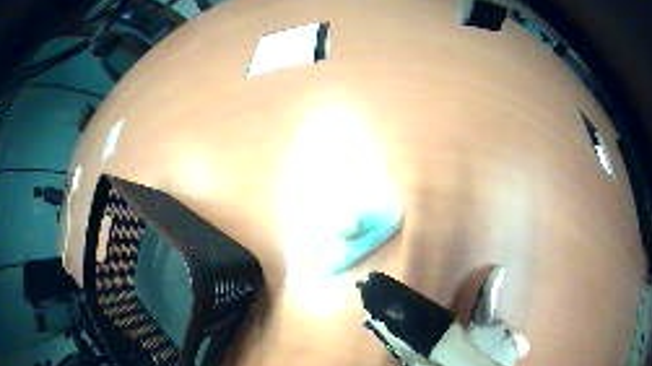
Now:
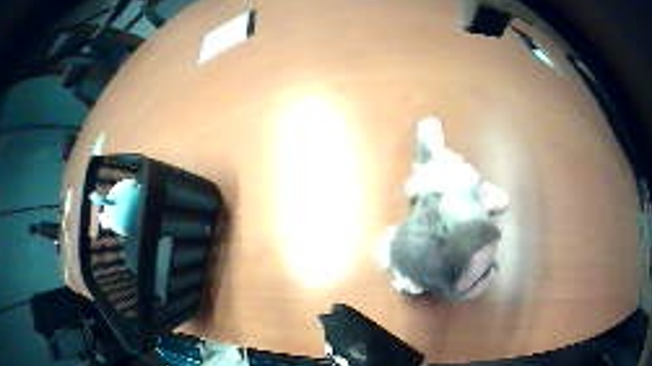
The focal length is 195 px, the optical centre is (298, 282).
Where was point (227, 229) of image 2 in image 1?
[265, 310]
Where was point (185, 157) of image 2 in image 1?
[222, 204]
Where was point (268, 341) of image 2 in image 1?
out of view
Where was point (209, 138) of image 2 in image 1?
[256, 194]
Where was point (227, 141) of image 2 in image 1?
[279, 209]
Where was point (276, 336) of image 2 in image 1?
out of view
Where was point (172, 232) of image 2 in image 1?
[213, 328]
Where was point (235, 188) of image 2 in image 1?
[281, 271]
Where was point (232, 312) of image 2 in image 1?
out of view
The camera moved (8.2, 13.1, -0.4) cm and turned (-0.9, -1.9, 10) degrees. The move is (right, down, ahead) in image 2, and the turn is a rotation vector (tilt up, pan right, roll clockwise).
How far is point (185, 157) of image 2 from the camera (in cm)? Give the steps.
Same point in image 1: (222, 204)
Lens distortion: too large to triangulate
Depth: about 29.8 cm
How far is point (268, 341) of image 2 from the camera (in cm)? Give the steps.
Same point in image 1: out of view, so can't triangulate
Depth: about 31.3 cm
